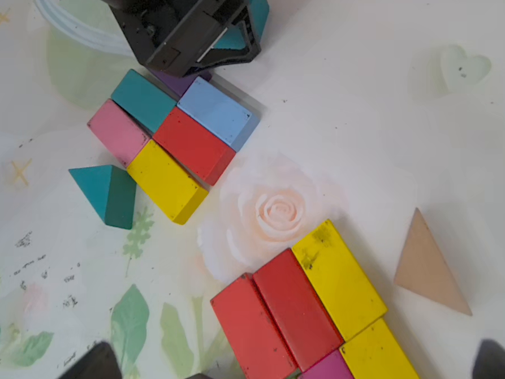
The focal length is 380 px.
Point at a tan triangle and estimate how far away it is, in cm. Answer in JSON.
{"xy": [422, 275], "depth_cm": 20.3}
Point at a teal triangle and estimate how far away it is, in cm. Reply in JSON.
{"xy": [94, 178], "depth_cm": 27.5}
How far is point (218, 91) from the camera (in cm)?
28.7
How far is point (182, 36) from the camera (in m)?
0.222
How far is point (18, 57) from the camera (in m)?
0.381
